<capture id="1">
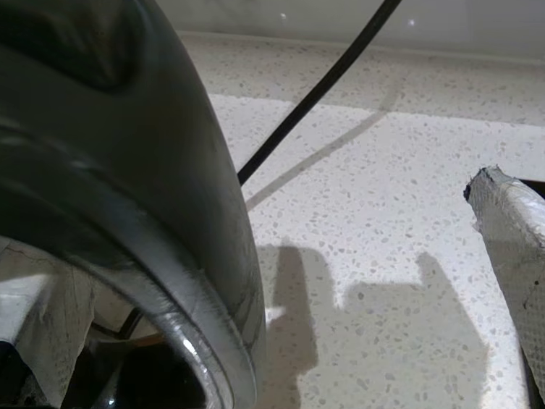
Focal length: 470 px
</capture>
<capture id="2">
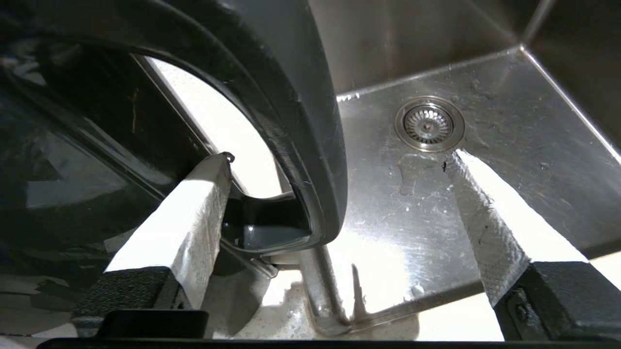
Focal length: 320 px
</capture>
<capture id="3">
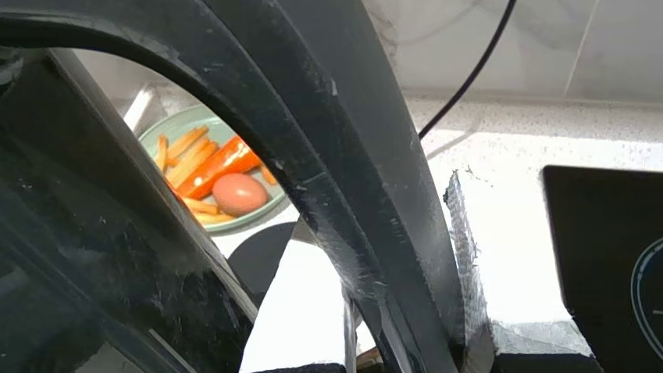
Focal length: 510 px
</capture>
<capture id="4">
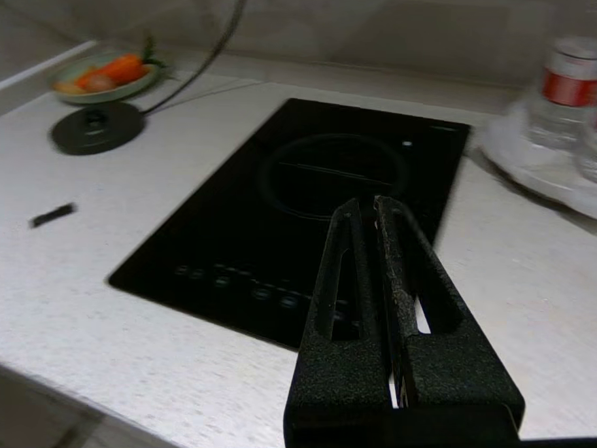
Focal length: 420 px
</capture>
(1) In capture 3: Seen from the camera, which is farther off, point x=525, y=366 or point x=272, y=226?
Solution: Point x=272, y=226.
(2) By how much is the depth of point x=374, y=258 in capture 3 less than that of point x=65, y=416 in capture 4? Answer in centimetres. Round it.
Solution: 30 cm.
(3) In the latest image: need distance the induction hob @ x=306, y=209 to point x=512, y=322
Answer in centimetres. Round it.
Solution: 26 cm.
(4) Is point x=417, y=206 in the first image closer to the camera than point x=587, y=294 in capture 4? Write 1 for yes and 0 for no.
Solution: 1
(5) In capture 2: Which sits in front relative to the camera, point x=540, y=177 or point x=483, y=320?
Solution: Point x=483, y=320.
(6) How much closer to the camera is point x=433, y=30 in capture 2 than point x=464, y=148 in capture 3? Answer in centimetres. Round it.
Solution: 10 cm.
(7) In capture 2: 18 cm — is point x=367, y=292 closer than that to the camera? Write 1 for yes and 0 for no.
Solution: 0
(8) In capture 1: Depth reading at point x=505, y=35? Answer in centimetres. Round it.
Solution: 30 cm.
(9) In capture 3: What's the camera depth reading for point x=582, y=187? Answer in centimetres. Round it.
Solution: 54 cm.
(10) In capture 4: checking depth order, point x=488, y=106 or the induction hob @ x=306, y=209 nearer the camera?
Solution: The induction hob @ x=306, y=209.
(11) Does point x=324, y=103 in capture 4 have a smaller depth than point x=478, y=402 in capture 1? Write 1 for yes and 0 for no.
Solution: 0
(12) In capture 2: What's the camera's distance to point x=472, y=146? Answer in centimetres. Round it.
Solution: 52 cm.
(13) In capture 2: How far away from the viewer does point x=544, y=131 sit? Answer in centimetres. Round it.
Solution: 51 cm.
